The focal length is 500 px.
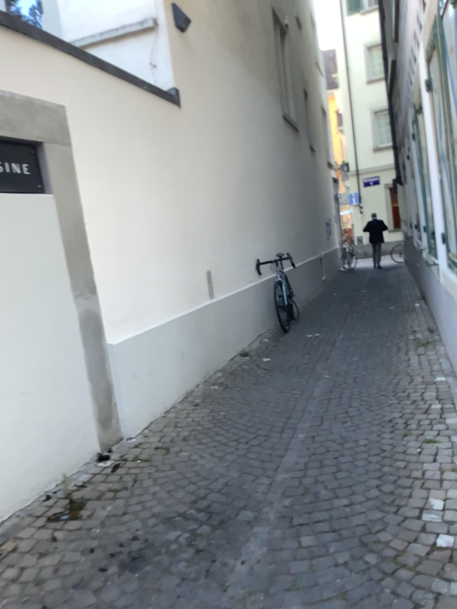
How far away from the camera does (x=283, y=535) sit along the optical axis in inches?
82.8

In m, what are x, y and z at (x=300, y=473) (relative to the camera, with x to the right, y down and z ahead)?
(0.38, 0.92, 2.63)

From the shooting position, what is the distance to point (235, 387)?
428 centimetres

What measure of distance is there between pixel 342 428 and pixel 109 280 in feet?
5.84

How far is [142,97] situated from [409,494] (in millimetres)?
3414

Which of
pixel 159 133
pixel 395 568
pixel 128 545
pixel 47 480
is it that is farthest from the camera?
pixel 159 133

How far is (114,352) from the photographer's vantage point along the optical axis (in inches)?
130

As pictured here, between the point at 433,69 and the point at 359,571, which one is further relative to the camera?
the point at 433,69

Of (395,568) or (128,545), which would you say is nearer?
(395,568)

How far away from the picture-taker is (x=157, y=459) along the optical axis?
2957 mm

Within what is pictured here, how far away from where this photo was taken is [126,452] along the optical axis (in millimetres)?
3088

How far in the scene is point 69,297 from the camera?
2973 millimetres

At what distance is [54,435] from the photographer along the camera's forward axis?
278cm

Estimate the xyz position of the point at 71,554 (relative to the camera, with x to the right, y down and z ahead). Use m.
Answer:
(-0.65, 1.07, 2.10)

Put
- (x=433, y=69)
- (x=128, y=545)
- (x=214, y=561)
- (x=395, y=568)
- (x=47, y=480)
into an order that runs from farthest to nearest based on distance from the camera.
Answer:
1. (x=433, y=69)
2. (x=47, y=480)
3. (x=128, y=545)
4. (x=214, y=561)
5. (x=395, y=568)

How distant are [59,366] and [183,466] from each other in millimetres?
901

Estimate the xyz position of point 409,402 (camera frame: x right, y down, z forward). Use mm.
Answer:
(1212, 694, 3354)

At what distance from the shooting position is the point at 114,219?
3.47m

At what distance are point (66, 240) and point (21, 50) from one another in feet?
3.48

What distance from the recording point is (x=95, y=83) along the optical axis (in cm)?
338

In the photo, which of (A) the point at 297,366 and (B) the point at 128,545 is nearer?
(B) the point at 128,545

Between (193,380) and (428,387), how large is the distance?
1.93m

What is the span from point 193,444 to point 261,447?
1.43ft
